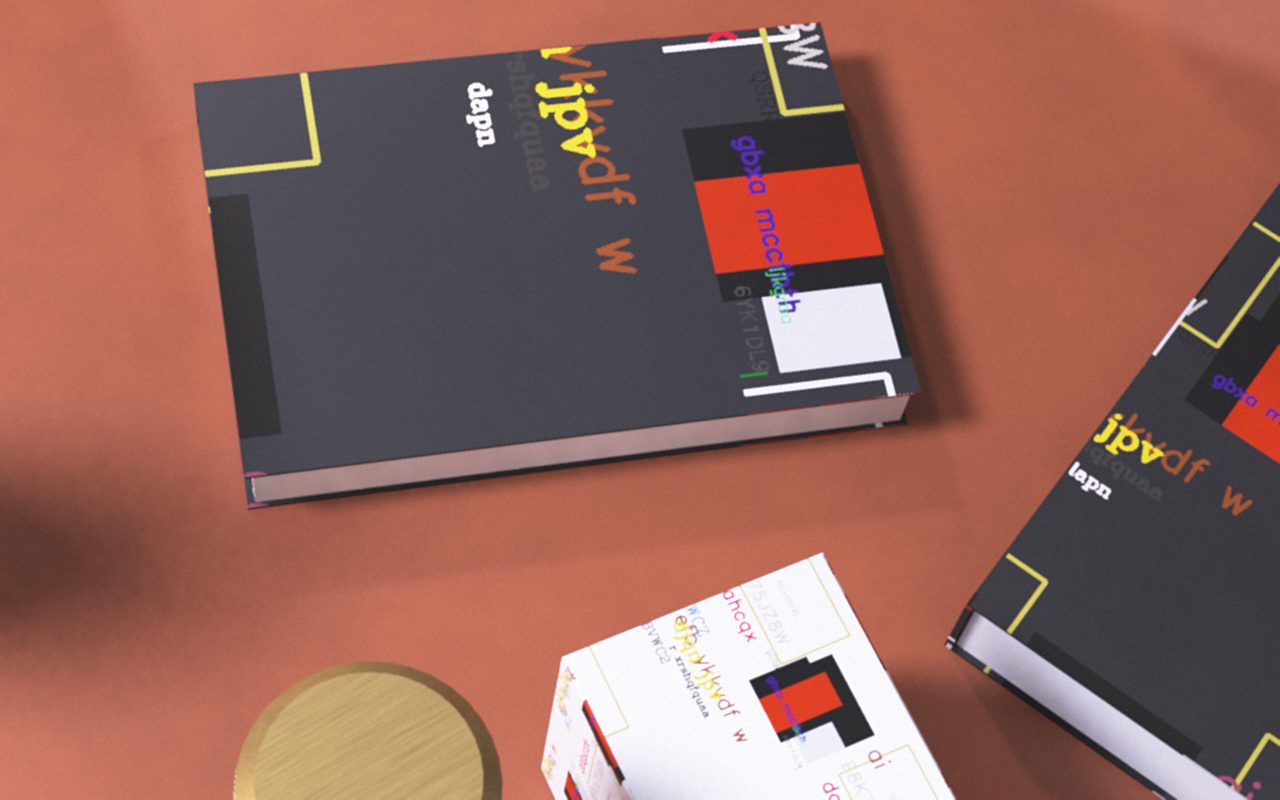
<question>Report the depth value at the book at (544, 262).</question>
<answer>68.4 cm</answer>
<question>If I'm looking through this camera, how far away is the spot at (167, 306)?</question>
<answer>68.8 cm</answer>
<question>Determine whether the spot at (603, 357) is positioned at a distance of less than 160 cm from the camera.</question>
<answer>yes</answer>
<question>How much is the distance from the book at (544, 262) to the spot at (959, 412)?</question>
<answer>12.4 cm</answer>
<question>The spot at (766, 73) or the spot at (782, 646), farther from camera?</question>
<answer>the spot at (766, 73)</answer>
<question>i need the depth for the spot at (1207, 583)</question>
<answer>64.8 cm</answer>
